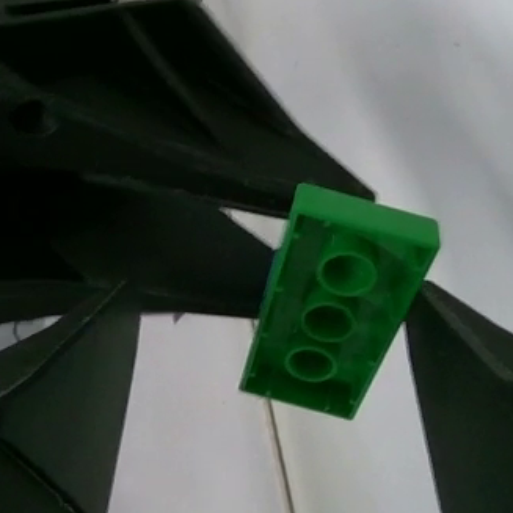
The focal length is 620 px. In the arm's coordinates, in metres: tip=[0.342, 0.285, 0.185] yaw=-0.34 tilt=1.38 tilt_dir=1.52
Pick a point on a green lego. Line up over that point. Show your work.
Green lego: at (342, 298)
Spot straight below the gripper: (271, 293)
Gap right in the image ~ 0.015 m
Gap up in the image ~ -0.003 m
Image right, in the arm's axes = (cos(yaw), sin(yaw)) = (cos(-0.34), sin(-0.34)) = (0.943, -0.333)
Image up, in the arm's axes = (-sin(yaw), cos(yaw)) = (0.333, 0.943)
Move = gap right * image right + gap up * image up = 0.015 * (0.943, -0.333) + (-0.003) * (0.333, 0.943) = (0.013, -0.008) m
Goal = tip + move = (0.342, 0.285) + (0.013, -0.008) = (0.355, 0.277) m
Distance to move = sqrt(0.013**2 + (-0.008)**2) = 0.015 m
Already lined up (within 0.02 m)? 0.015 < 0.02, so yes
